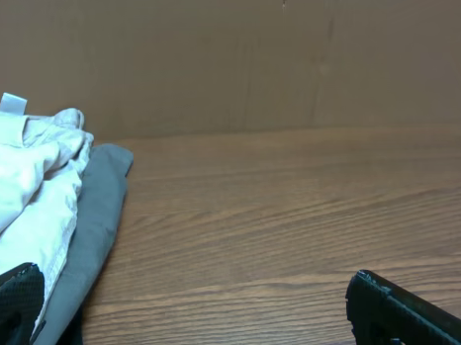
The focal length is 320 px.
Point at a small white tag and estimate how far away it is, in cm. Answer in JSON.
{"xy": [13, 102], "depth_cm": 54.1}
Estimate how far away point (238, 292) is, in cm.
30.6
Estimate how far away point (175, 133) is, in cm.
63.0
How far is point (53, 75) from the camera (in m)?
0.533
